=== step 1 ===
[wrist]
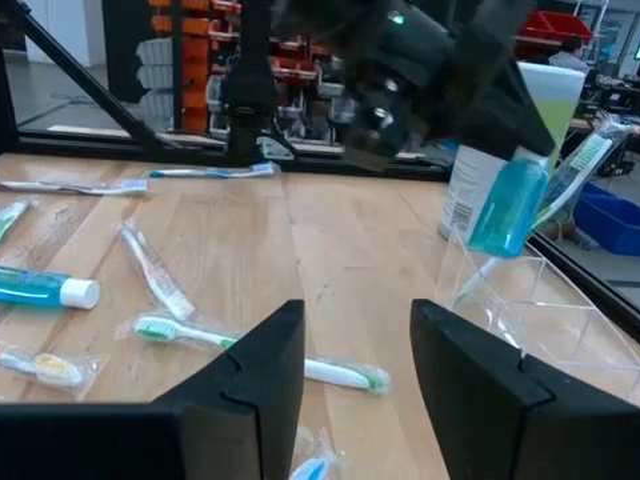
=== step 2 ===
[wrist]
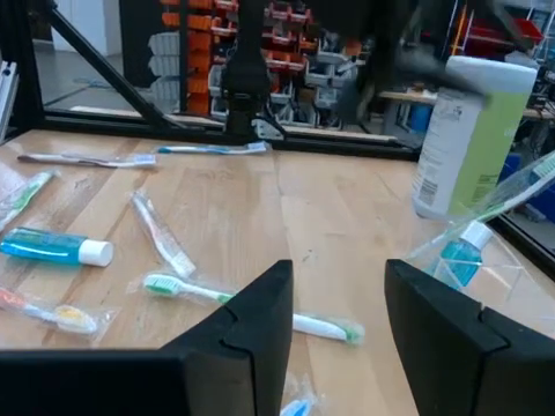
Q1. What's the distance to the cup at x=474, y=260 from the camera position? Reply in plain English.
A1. The depth of the cup at x=474, y=260 is 307 millimetres.

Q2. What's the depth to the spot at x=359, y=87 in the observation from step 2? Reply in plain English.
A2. By my estimate, the spot at x=359, y=87 in the observation from step 2 is 287 millimetres from the camera.

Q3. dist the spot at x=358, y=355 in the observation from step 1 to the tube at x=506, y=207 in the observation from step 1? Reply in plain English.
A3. The 3D distance between the spot at x=358, y=355 in the observation from step 1 and the tube at x=506, y=207 in the observation from step 1 comes to 155 millimetres.

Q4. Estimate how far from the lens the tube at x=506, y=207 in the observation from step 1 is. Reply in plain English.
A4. The camera is separated from the tube at x=506, y=207 in the observation from step 1 by 306 millimetres.

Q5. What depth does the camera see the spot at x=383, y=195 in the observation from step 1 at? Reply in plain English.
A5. Measured from the camera, the spot at x=383, y=195 in the observation from step 1 is 666 millimetres away.

